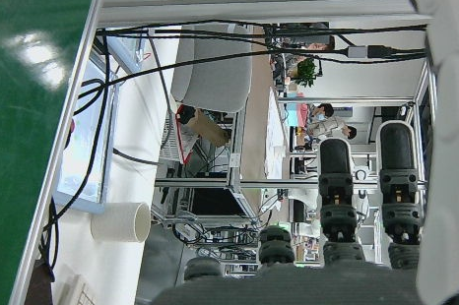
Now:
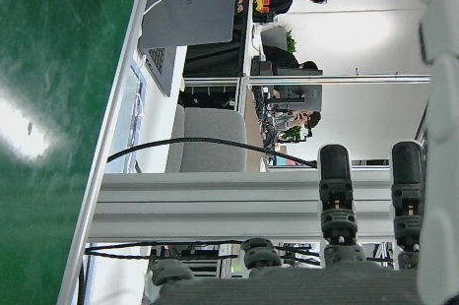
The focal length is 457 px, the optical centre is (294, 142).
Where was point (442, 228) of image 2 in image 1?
on the gripper
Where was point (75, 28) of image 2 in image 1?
out of view
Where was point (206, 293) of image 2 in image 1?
on the gripper
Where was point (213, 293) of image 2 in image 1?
on the gripper
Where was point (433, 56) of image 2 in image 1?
on the gripper
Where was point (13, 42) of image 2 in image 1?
out of view
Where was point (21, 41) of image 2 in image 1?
out of view
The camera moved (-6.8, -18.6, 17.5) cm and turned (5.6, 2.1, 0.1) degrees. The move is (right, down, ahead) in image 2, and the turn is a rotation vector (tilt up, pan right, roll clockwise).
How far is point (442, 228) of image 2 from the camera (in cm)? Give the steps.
Same point in image 1: it moves with the camera, so can't triangulate
Depth ~ 8.3 cm
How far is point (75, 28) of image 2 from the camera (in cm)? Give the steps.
Same point in image 1: out of view, so can't triangulate
Depth ~ 25.8 cm
